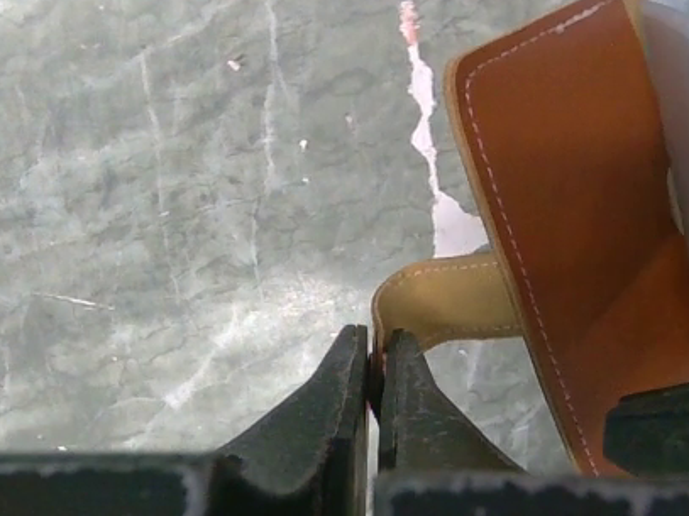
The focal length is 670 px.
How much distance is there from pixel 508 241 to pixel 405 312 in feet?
0.12

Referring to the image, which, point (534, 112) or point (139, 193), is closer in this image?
point (534, 112)

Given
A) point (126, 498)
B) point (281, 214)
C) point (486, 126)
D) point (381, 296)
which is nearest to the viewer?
point (126, 498)

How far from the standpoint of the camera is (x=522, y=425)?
199mm

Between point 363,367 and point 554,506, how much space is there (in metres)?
0.09

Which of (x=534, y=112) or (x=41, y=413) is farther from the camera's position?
(x=41, y=413)

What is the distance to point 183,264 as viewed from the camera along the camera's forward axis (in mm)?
187

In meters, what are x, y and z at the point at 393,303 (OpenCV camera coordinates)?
(0.012, 0.011, 0.153)

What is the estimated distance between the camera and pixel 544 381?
133 mm

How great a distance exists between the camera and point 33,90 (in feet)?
0.56

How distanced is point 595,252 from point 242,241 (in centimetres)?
9.3

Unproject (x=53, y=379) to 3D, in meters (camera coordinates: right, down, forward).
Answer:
(-0.085, 0.036, 0.202)

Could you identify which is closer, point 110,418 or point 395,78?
point 395,78

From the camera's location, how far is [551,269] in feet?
0.42

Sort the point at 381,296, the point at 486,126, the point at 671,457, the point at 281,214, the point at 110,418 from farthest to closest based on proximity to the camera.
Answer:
the point at 110,418 → the point at 281,214 → the point at 381,296 → the point at 486,126 → the point at 671,457

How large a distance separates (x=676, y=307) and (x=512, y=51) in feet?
0.25

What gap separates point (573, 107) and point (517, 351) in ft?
0.28

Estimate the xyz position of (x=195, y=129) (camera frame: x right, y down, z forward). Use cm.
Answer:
(-3.7, -3.3, 17.3)

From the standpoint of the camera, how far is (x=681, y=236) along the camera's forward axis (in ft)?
0.49

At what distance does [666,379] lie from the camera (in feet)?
0.49

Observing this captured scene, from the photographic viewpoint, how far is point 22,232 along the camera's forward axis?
186mm

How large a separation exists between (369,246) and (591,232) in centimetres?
6.4

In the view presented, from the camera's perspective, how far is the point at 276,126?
172 millimetres
